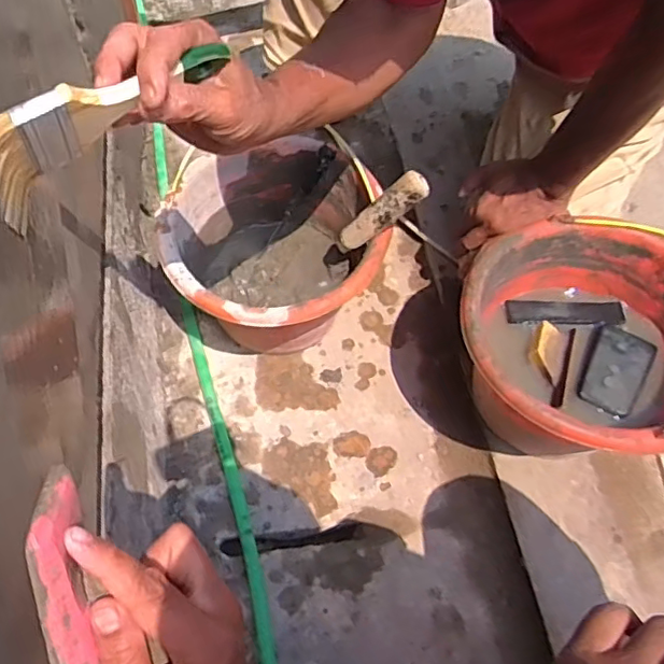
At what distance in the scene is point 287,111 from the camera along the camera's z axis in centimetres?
50.2

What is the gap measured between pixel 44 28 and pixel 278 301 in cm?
43.9

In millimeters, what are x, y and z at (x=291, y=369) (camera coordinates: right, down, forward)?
(-61, 55, 885)

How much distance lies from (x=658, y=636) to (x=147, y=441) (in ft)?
1.861

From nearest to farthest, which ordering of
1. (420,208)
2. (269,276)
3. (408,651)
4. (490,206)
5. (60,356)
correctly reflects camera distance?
(60,356) → (408,651) → (490,206) → (269,276) → (420,208)

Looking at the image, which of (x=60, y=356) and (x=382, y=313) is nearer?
(x=60, y=356)

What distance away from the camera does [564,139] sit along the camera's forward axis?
71.2cm

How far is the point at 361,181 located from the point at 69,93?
0.490m

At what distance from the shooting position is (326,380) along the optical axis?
2.882 ft

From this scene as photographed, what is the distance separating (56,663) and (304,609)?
0.516 metres

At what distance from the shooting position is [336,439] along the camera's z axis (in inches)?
32.82

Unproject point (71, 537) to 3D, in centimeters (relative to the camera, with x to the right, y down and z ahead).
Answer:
(-11.3, 8.9, 25.4)

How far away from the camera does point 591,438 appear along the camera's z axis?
0.615m

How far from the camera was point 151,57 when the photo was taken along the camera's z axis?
0.384 m

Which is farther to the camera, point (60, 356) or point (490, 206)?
point (490, 206)

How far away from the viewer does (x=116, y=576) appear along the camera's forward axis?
257mm

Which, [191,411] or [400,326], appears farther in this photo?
[400,326]

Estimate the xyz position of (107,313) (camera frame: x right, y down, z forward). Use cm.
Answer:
(-23.4, -1.9, 61.7)

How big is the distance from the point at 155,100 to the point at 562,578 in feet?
2.250

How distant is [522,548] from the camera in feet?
2.500

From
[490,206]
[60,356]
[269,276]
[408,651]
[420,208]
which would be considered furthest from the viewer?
[420,208]

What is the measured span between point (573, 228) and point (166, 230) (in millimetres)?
493

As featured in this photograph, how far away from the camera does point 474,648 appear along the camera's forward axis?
0.712 meters
